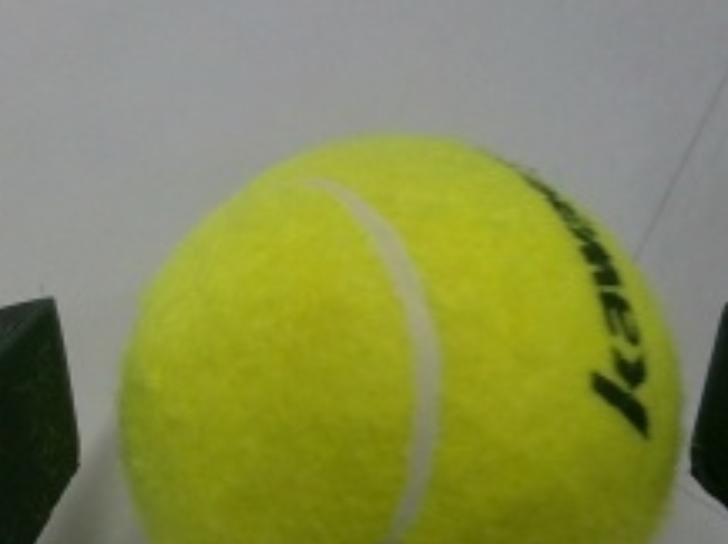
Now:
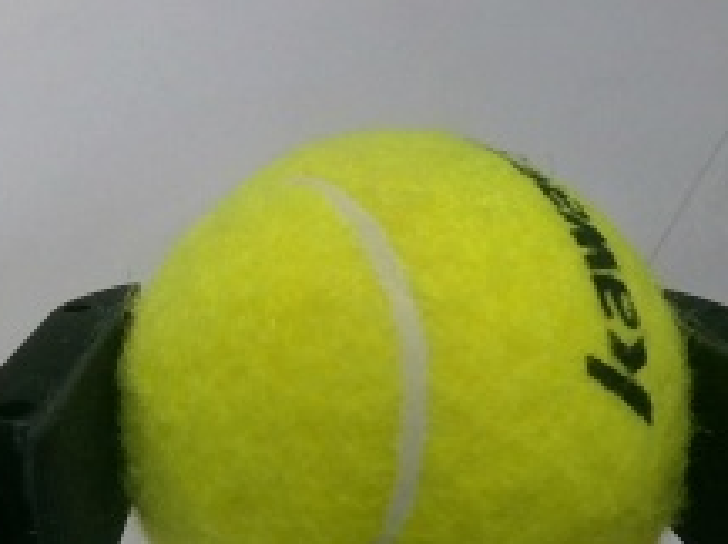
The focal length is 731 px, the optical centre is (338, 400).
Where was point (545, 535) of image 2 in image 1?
moved
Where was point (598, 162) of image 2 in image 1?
[591, 37]
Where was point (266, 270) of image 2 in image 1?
moved
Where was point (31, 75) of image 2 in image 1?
out of view
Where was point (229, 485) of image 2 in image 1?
moved
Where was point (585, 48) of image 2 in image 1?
out of view
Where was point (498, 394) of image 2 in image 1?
moved
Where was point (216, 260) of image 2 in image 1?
moved
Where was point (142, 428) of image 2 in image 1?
moved
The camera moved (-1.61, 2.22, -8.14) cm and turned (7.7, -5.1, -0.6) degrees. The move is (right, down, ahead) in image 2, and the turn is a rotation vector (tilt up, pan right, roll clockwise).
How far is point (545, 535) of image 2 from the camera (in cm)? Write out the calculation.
In image 1: it moved, so can't triangulate
Depth by eye ≈ 7.5 cm
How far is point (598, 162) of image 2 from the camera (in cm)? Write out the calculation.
In image 1: (591, 37)
Lens distortion: small
With the camera's turn undone = (591, 37) rotated by (-7.7, 5.1, 0.6) degrees = (653, 145)
Shift in x = 653 - 598 = 55 px
Pixels from centre = 653 - 338 = 315 px
Depth = (focal length * move right - pixels from centre * move ahead) / shift = (731 * (-1.61) - 315 * (-8.14)) / 55 = (-1176.91 - (-2564.1)) / 55 = 1387.19 / 55 = 25.2 cm
